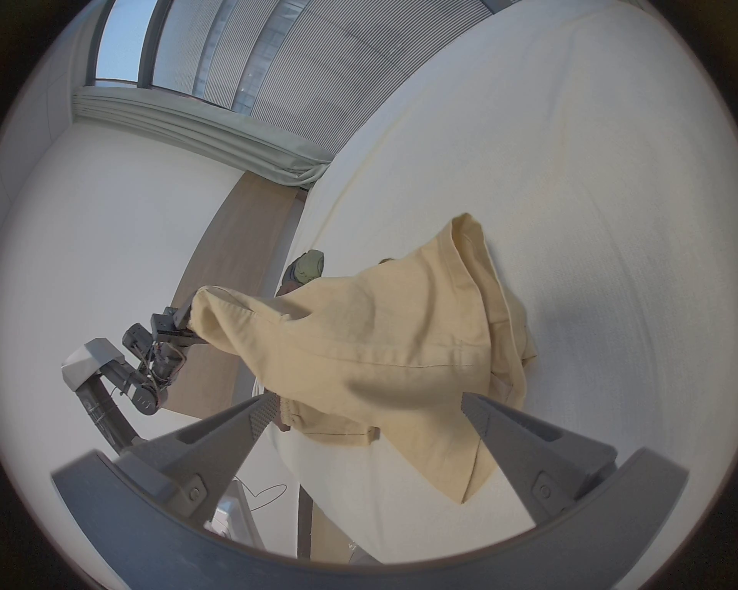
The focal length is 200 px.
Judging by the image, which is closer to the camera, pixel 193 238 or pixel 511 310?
pixel 511 310

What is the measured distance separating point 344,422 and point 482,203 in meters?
0.312

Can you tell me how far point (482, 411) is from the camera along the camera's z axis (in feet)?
0.241

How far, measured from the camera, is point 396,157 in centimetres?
37.0

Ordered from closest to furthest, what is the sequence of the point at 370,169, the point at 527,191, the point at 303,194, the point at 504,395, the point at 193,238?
the point at 504,395
the point at 527,191
the point at 370,169
the point at 193,238
the point at 303,194

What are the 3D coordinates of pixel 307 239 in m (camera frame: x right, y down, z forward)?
(-0.235, -0.218, 0.740)

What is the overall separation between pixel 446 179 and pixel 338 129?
3.873ft

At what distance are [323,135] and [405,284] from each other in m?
1.354

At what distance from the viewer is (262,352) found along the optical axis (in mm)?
205

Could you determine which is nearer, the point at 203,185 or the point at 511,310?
the point at 511,310

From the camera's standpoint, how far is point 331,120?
0.934 metres

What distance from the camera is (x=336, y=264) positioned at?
0.442m

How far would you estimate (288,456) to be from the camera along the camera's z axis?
1.164ft

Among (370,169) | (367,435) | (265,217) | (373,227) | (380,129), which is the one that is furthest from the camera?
(265,217)

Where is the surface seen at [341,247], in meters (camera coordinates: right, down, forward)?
(-0.062, -0.112, 0.451)

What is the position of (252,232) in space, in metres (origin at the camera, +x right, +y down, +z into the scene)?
(-0.645, -0.358, 0.994)

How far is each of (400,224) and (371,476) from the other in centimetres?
33.4

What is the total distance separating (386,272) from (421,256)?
0.033 m

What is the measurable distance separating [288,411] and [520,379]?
365 millimetres

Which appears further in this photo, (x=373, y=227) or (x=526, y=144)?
(x=373, y=227)

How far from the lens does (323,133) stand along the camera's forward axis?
1009mm

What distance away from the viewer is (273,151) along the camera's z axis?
0.969m

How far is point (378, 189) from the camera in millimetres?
391
